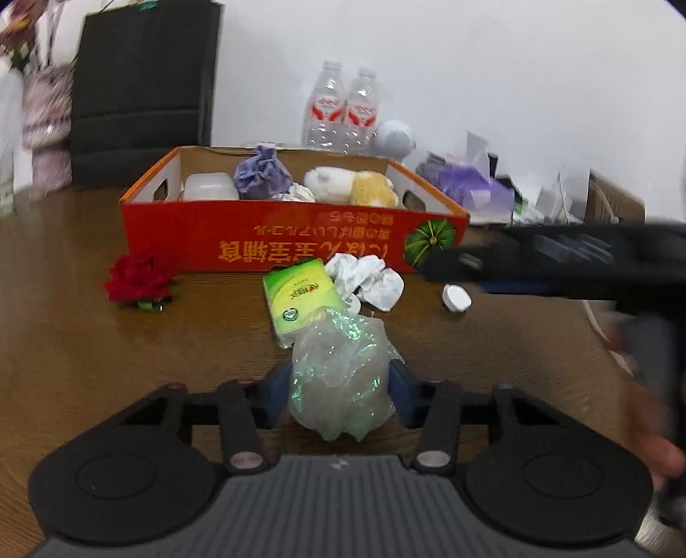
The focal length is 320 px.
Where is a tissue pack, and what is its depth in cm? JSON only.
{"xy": [296, 291], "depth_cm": 22.6}
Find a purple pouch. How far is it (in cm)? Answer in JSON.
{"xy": [260, 177], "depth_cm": 32.5}
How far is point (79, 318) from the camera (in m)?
0.190
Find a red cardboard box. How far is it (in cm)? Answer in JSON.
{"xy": [244, 235], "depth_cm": 25.2}
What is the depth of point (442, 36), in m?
0.477
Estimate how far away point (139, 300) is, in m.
0.206
